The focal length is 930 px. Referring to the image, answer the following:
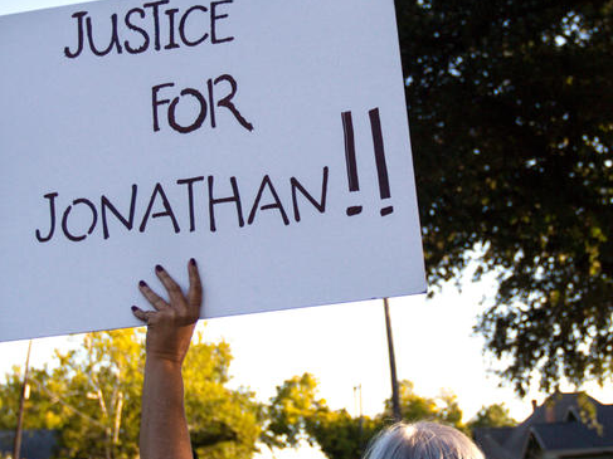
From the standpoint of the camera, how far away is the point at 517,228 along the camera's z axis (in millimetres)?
9965

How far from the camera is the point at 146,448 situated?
1.92m

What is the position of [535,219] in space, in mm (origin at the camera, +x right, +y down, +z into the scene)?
(2417, -111, 9658)

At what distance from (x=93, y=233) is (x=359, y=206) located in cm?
65

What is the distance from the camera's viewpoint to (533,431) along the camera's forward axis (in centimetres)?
5022

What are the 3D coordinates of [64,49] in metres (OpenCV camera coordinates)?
(-0.62, -0.47, 2.57)

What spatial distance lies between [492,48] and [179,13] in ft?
23.5

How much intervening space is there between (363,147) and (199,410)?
42100 millimetres

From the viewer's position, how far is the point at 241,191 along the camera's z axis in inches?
90.6

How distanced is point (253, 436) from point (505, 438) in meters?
24.4

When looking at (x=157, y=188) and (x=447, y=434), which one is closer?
(x=447, y=434)

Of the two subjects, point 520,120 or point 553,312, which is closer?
point 520,120

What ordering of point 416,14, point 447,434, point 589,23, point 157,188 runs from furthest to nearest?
point 589,23 → point 416,14 → point 157,188 → point 447,434

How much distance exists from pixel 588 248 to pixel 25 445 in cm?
7673

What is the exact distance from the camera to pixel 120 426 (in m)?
42.9

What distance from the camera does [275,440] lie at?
47530mm

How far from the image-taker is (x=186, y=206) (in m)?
2.32

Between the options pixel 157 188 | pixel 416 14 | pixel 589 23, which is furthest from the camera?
pixel 589 23

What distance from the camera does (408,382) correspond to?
2336 inches

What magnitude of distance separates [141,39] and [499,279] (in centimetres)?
1080

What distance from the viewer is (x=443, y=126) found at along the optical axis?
9398mm

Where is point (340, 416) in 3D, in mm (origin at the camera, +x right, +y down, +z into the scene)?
(2045, 11316, 55643)
